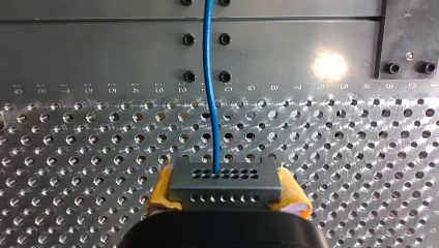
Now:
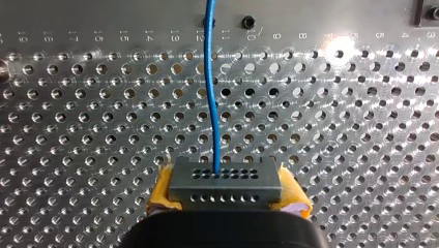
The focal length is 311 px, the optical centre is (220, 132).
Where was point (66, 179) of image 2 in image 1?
[56, 218]
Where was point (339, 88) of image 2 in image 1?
[308, 133]
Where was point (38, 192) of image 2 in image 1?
[30, 231]
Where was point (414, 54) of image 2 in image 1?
[376, 102]
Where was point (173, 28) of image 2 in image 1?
[157, 81]
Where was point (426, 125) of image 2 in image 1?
[390, 165]
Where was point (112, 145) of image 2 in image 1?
[100, 186]
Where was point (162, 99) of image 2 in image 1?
[147, 144]
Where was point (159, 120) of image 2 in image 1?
[145, 162]
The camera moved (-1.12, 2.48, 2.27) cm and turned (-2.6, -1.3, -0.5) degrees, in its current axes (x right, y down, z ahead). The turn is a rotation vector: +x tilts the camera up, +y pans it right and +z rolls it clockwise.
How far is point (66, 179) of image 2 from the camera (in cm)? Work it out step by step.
Same point in image 1: (56, 218)
Lens distortion: small
Corrected for the turn = (56, 218) rotated by (2.6, 1.3, 0.5) degrees = (66, 201)
Disparity in y = 201 - 179 = 22 px
Pixels from centre = 201 - 132 = 69 px
Depth = (focal length * move down - pixels from centre * move ahead) / disparity = (311 * 2.48 - 69 * 2.27) / 22 = (771.28 - 156.63) / 22 = 614.65 / 22 = 27.9 cm
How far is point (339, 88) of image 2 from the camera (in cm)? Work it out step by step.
Same point in image 1: (308, 133)
Lens distortion: small
Corrected for the turn = (308, 133) rotated by (2.6, 1.3, 0.5) degrees = (316, 120)
Disparity in y = 120 - 88 = 32 px
Pixels from centre = 120 - 132 = -12 px
Depth = (focal length * move down - pixels from centre * move ahead) / disparity = (311 * 2.48 - (-12) * 2.27) / 32 = (771.28 - (-27.24)) / 32 = 798.52 / 32 = 25.0 cm
